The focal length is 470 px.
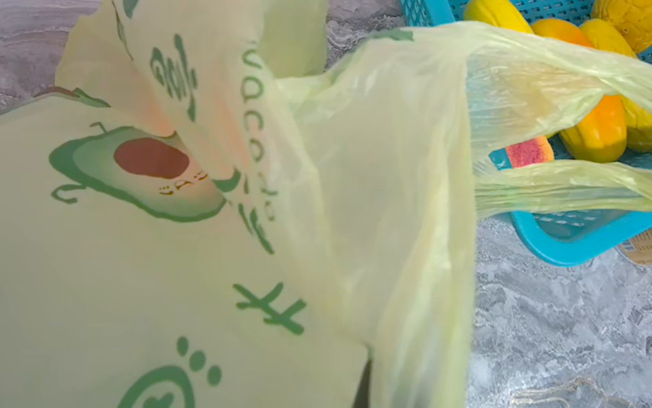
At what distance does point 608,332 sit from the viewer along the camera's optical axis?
0.374 m

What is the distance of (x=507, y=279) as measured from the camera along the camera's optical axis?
36.3cm

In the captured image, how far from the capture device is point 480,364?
35.1 cm

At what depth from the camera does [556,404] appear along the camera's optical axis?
35.7cm

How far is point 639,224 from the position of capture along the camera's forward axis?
0.271 metres

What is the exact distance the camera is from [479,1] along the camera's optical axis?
13.23 inches

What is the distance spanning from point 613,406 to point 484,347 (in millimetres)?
119

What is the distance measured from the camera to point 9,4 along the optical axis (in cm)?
32.0

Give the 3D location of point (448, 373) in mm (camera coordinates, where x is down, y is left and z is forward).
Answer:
(28, -23, 88)

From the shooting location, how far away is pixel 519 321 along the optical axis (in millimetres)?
360

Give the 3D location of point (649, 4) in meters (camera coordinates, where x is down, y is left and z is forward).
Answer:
(-0.164, -0.289, 0.359)

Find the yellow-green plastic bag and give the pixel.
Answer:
(21, 282)
